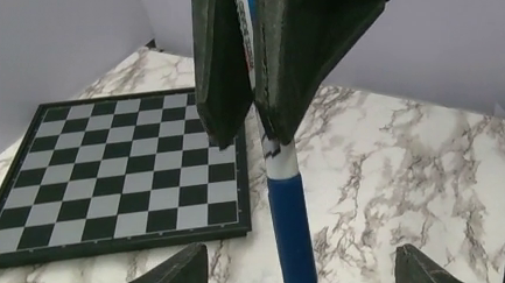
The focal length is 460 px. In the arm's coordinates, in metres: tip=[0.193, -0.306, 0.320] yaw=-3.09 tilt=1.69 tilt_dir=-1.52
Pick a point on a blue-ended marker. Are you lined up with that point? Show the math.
Blue-ended marker: pixel (280, 157)
Where the gripper would land if lowered vertically: (302, 256)
Offset right in the picture: about -0.004 m
Offset up in the picture: about 0.006 m
Picture right, in the arm's axes = (cos(yaw), sin(yaw)) = (cos(-3.09), sin(-3.09)) = (-0.999, -0.052)
Picture up, in the arm's axes = (-sin(yaw), cos(yaw)) = (0.052, -0.999)
Move = offset right * picture right + offset up * picture up = -0.004 * (-0.999, -0.052) + 0.006 * (0.052, -0.999) = (0.004, -0.006) m
New position = tip + move = (0.193, -0.306) + (0.004, -0.006) = (0.197, -0.312) m
Length of the move = sqrt(0.004^2 + (-0.006)^2) = 0.007 m
Lined up (within 0.02 m)? 0.007 < 0.02, so yes
